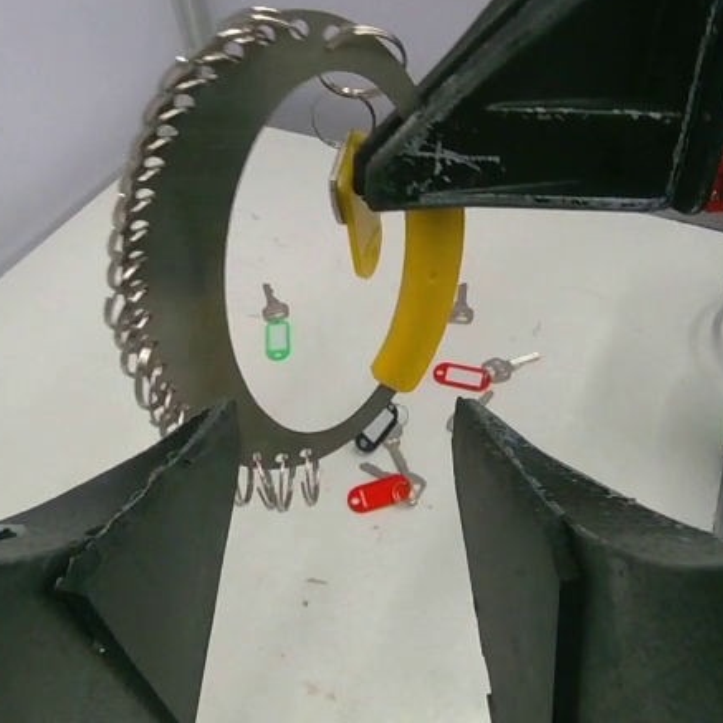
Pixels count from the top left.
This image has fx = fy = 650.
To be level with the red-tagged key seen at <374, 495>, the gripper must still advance 135 mm.
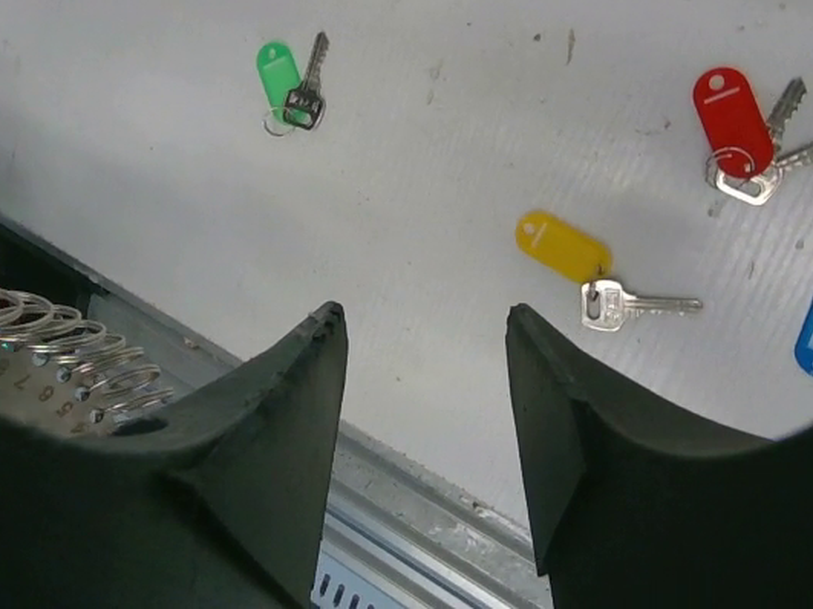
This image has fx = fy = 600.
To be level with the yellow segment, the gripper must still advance 105 mm.
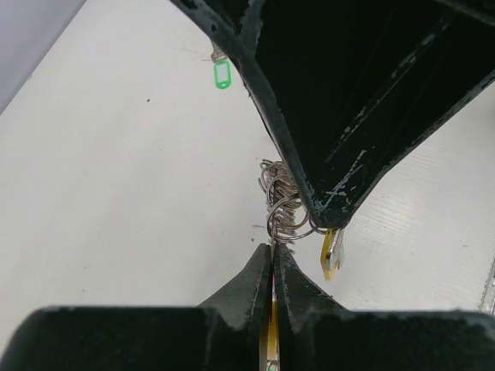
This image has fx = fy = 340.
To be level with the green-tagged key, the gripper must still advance 365 mm.
